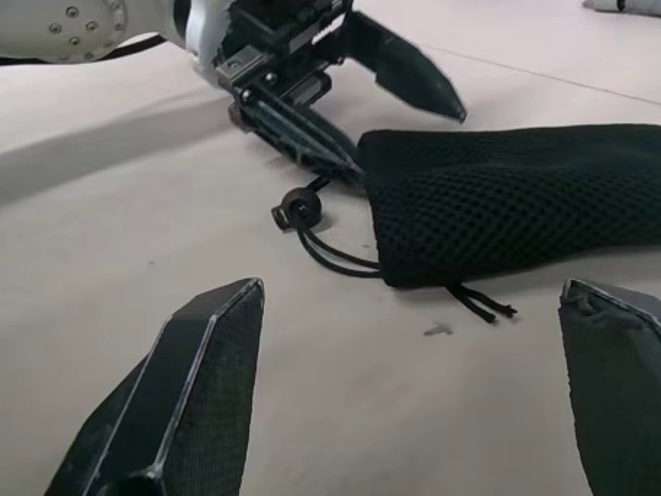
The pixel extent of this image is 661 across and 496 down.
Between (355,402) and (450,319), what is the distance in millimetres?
42

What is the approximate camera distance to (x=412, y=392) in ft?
0.481

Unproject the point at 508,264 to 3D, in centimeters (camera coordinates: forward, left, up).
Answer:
(18.7, -5.9, -0.5)

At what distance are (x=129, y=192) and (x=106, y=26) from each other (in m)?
0.082

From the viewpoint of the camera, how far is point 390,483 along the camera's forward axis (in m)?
0.125

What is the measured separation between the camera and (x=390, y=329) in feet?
0.554

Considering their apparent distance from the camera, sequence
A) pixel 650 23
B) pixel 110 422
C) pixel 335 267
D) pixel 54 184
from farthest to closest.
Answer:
pixel 650 23, pixel 54 184, pixel 335 267, pixel 110 422

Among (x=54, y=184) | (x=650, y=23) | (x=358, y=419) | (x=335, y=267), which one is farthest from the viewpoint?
(x=650, y=23)

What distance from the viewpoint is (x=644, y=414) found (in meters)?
0.070

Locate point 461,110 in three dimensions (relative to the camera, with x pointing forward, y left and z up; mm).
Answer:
(260, -60, 63)

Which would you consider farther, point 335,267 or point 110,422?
point 335,267

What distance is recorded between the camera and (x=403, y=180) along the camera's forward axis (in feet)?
0.679

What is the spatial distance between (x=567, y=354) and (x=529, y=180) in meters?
0.108

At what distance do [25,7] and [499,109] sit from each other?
9.14 inches

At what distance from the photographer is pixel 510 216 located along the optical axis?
18.7 cm

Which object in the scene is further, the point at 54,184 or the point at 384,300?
the point at 54,184

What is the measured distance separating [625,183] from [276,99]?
0.142 meters

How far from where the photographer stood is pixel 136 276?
0.203 metres

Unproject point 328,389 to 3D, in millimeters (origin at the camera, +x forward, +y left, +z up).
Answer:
(151, 0, -37)

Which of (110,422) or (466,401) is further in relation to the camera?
(466,401)

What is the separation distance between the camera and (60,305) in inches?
7.61

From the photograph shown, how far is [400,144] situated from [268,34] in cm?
7.3

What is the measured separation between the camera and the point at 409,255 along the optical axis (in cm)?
18.5
